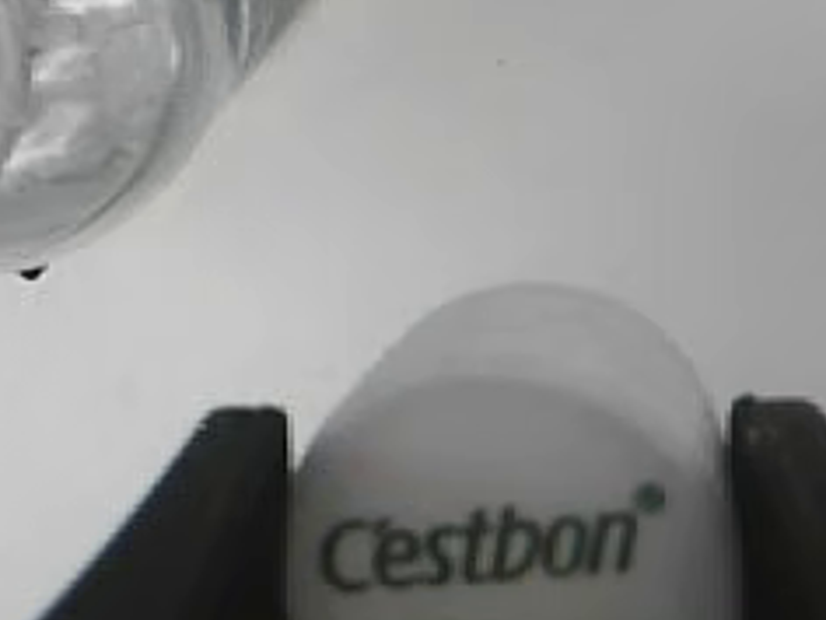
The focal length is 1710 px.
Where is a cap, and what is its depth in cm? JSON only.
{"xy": [516, 597], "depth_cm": 10.4}
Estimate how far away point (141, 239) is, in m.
0.320
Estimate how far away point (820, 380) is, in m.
0.335
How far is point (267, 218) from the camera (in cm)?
32.1
